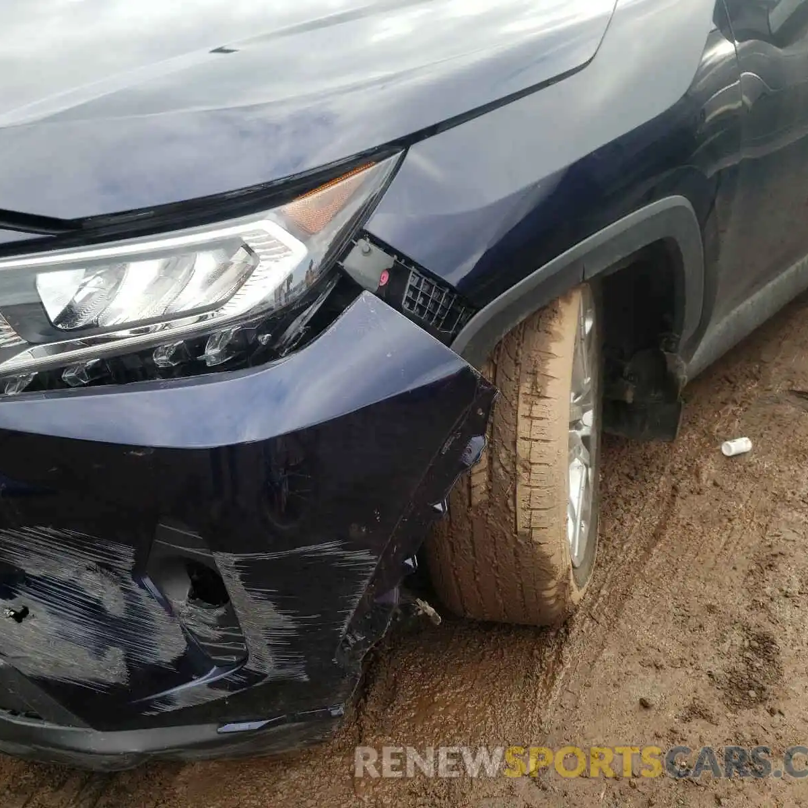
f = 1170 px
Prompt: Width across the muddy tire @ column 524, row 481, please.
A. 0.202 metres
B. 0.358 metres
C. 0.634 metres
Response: A

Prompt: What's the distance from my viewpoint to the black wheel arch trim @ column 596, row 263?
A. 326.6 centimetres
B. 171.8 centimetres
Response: B

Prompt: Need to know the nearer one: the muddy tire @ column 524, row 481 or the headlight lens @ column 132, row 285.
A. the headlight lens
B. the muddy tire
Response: A

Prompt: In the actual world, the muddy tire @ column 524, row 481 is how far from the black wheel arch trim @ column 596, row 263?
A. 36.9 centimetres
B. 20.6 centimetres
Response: A

